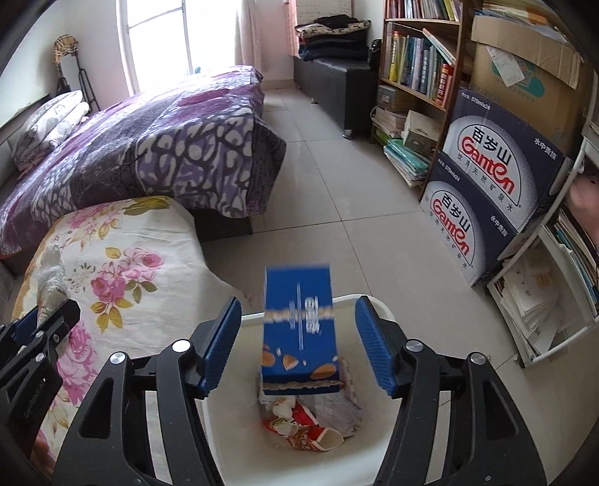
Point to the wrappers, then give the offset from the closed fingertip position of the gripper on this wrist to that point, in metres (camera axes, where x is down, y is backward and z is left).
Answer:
(303, 430), offset (0.299, -0.187, -0.006)

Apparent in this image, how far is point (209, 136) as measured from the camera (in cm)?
42.5

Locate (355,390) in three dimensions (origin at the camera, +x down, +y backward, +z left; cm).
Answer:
(28.3, -37.3, -10.7)

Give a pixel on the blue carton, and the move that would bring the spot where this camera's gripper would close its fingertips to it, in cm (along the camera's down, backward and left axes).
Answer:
(298, 333), offset (0.8, 1.8, 0.2)

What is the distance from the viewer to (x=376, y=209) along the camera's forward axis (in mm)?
762

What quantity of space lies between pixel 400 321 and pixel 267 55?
2.449 m

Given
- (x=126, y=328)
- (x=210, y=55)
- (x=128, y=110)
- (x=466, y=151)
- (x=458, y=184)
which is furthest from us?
(x=210, y=55)

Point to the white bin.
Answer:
(378, 441)

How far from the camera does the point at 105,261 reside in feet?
0.969

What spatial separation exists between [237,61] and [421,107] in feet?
5.911

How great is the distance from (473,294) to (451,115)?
544mm

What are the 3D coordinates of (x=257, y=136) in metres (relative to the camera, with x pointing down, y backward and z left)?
(-0.244, -0.476, 0.096)

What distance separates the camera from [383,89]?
812mm

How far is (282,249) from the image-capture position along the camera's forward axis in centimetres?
65.2

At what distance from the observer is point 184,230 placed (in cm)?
38.9

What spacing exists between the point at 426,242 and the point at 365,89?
752 mm

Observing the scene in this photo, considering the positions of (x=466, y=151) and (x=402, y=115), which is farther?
(x=402, y=115)

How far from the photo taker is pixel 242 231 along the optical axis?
0.671 meters

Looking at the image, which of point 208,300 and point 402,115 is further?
point 402,115

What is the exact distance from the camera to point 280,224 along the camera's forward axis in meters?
0.716
